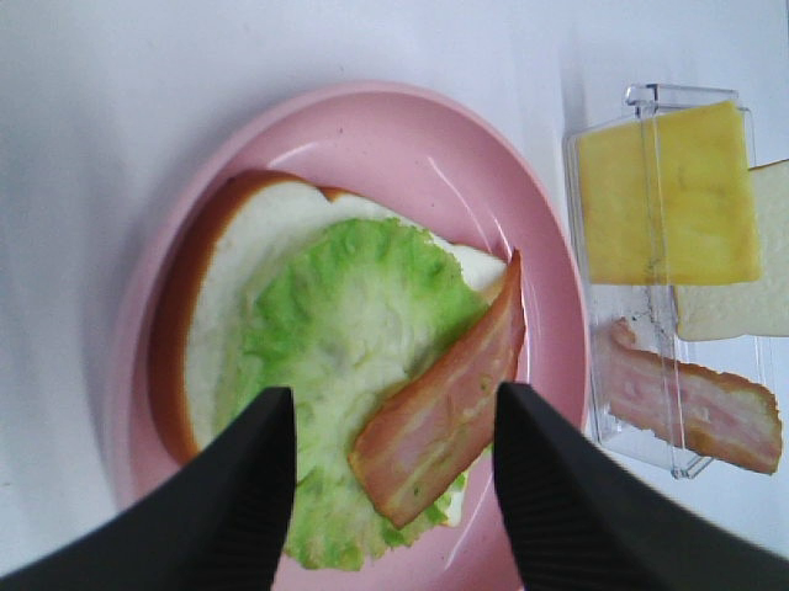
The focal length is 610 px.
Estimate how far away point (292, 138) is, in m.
0.194
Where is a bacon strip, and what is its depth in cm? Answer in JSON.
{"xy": [432, 427], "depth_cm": 21.2}
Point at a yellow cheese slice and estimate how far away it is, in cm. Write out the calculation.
Location: (667, 196)
Endpoints: (584, 209), (751, 189)
Size in the image = √((751 − 584)² + (209 − 189)²) = 168 px
Physical size ≈ 7.9 cm
Distance = focal length × physical size / size in the image = 610 × 7.9 / 168 = 28.7 cm
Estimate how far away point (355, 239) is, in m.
0.193
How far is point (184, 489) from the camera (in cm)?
8.1
